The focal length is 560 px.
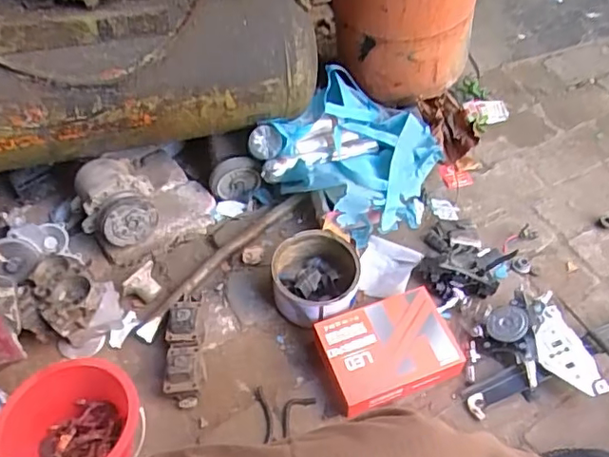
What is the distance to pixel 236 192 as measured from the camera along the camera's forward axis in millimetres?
1194

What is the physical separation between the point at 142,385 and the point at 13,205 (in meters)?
0.47

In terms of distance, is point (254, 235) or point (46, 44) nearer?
point (46, 44)

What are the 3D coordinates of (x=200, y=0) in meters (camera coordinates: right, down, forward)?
(-0.171, -0.377, 0.939)

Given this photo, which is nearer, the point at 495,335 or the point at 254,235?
the point at 495,335

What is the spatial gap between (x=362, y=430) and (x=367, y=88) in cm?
96.5

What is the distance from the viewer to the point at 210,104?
1.01 m

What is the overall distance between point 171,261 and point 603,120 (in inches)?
41.93

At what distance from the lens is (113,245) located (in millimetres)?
1045

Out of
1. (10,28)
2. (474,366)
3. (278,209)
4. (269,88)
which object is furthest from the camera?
(278,209)

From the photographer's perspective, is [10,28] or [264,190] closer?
[10,28]

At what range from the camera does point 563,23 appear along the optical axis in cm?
160.0

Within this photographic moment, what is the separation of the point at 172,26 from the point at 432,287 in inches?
24.95

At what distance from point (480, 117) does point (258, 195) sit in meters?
0.56

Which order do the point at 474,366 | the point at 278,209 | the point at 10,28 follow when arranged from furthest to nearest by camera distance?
1. the point at 278,209
2. the point at 474,366
3. the point at 10,28

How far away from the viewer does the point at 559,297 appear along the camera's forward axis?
3.318 feet

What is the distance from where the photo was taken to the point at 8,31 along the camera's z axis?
2.737 feet

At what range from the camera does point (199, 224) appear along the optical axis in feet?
3.68

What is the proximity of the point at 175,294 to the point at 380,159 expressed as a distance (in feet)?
1.68

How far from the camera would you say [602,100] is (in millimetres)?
1385

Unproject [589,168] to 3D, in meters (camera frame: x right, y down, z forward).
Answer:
(0.645, -0.135, 1.241)

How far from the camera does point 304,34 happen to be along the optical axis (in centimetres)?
103.5

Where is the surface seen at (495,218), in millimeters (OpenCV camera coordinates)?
(393, -20, 1138)
